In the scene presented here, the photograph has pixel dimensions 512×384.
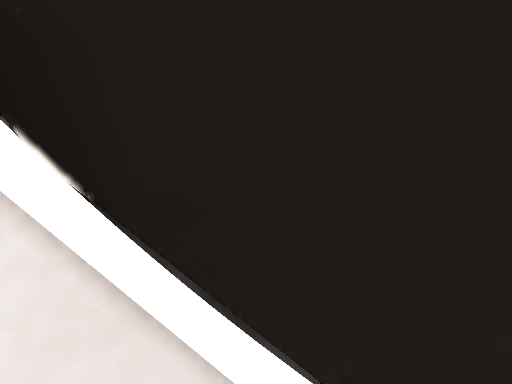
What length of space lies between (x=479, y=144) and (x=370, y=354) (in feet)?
0.967

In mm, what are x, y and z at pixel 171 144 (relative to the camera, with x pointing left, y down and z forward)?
(67, -38, 249)

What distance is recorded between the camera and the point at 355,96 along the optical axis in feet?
0.398

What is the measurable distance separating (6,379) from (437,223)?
2.383 feet

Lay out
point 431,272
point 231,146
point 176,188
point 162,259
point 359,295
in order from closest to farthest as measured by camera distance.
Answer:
point 431,272 < point 231,146 < point 359,295 < point 176,188 < point 162,259

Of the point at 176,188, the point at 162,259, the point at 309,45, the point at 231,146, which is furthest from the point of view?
the point at 162,259

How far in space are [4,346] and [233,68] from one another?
0.695m

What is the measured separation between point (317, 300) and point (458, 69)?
257 millimetres

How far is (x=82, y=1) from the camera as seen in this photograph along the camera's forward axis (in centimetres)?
18.2

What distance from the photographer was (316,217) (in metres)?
0.200

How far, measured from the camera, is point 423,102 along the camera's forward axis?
107mm

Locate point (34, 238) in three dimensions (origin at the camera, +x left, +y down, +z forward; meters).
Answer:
(0.459, 0.096, 0.654)

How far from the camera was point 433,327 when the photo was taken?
21.3cm

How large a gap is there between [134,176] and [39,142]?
1.078ft

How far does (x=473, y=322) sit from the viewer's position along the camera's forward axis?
0.596 feet

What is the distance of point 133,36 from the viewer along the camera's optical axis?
17.7 centimetres

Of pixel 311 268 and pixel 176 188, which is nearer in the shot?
pixel 311 268

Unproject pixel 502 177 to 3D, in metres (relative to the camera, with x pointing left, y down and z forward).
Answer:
(-0.086, -0.005, 0.110)

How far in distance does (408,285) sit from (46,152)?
2.157 ft

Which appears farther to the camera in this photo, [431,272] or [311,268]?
[311,268]

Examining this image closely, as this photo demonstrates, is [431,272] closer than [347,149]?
No

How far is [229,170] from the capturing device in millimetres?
224

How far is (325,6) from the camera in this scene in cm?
10.4
